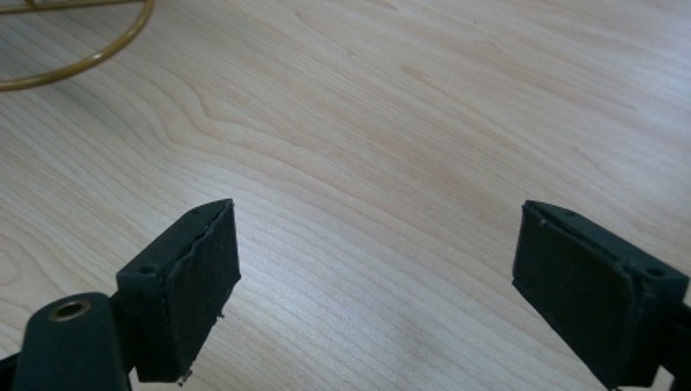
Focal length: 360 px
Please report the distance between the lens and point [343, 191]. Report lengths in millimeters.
Approx. 187 millimeters.
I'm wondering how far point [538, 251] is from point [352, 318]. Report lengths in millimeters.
Approx. 91 millimeters.
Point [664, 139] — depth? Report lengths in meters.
Approx. 0.218 meters.
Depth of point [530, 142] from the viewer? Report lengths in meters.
Approx. 0.211 meters.
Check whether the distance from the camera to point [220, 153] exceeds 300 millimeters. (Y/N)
N.
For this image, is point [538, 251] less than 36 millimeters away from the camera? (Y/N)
N.
